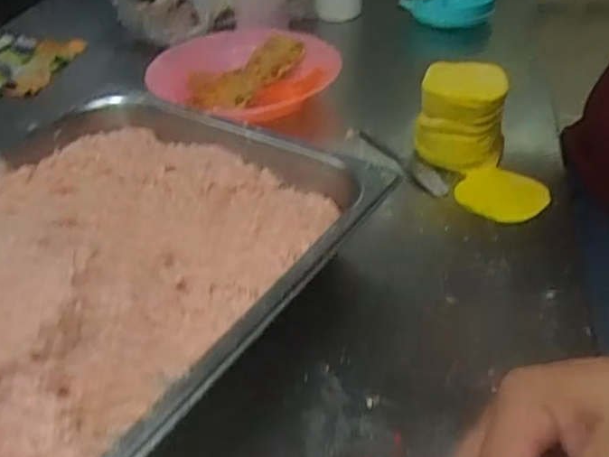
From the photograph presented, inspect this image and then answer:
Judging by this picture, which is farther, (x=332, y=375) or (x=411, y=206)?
(x=411, y=206)

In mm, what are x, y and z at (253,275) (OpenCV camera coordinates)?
(-36, 33, 448)

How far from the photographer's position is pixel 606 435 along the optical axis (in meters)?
0.243

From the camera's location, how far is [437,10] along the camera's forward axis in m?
0.918

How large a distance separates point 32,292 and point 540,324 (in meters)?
0.345

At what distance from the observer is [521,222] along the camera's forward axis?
1.825 feet

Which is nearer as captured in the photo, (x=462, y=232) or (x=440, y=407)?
(x=440, y=407)

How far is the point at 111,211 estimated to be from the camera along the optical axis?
511mm

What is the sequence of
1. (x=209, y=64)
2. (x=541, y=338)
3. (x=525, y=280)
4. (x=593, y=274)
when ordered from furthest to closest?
(x=209, y=64) → (x=593, y=274) → (x=525, y=280) → (x=541, y=338)

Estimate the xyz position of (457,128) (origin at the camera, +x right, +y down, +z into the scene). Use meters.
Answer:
(0.141, -0.091, 0.596)

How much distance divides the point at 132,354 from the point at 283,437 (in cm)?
11.1

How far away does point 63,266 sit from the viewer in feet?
1.345

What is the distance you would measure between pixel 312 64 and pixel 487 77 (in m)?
0.233

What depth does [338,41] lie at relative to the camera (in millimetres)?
976

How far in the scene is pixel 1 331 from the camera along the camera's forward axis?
373mm

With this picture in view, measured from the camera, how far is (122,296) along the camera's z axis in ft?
1.359

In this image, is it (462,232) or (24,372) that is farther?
(462,232)

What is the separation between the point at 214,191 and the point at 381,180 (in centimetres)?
13.6

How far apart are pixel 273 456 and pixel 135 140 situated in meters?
0.329

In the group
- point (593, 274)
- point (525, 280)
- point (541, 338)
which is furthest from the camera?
point (593, 274)

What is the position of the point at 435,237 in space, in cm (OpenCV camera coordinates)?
(11.0, 0.8, 54.1)

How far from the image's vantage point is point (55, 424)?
0.362 metres
